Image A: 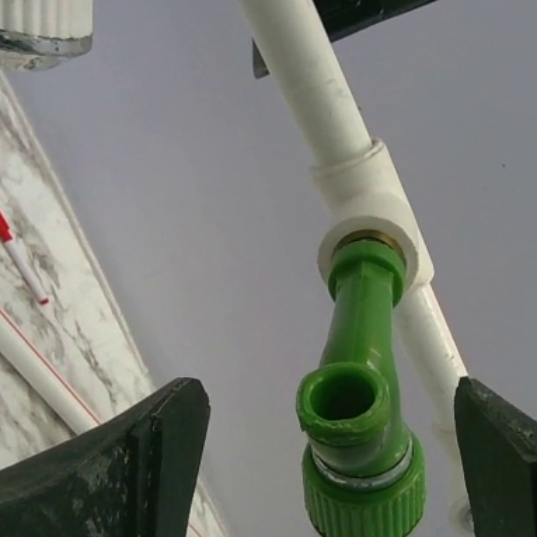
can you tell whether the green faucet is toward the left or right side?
right
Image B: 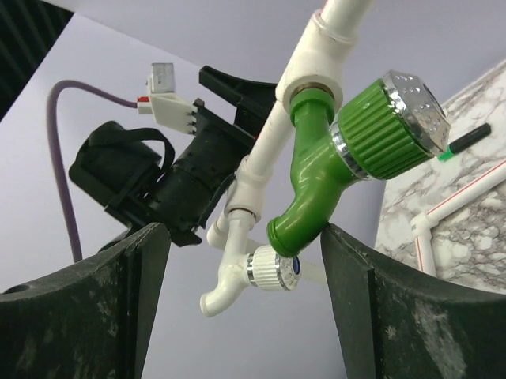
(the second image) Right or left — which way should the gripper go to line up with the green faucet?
right
